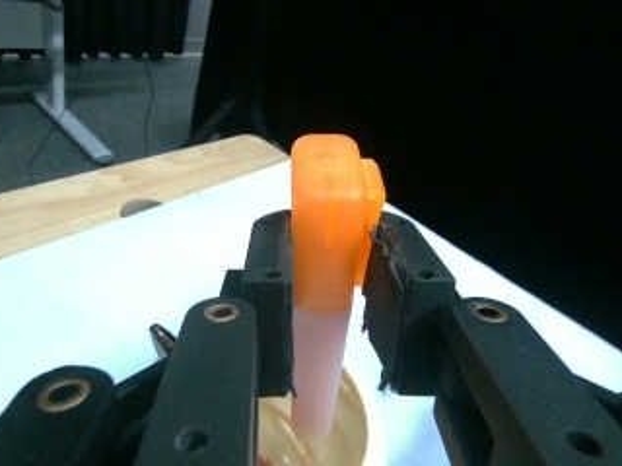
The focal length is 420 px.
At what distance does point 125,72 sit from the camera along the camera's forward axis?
2.058m

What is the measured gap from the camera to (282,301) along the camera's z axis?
0.076 meters

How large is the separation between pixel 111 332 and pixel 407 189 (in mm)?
915

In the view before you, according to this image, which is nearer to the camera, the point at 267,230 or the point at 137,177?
the point at 267,230

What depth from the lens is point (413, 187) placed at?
3.530 feet

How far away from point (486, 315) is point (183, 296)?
0.273 m

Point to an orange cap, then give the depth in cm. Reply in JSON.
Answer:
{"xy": [325, 282], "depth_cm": 10.1}

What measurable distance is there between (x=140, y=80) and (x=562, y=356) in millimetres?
2155

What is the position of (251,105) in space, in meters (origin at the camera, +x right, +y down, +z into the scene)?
(-0.192, -0.411, 1.355)

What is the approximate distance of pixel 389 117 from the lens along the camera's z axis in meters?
1.077

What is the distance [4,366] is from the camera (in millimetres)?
229

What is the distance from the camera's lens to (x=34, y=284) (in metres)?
0.277

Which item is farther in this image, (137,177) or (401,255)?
(137,177)

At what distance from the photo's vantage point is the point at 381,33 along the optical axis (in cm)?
103.9

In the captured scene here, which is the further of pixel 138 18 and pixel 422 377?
pixel 138 18

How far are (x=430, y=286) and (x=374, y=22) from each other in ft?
3.643

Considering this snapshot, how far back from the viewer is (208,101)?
140.6 cm

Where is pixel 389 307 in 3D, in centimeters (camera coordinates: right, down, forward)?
(1.5, 1.5, 8.4)
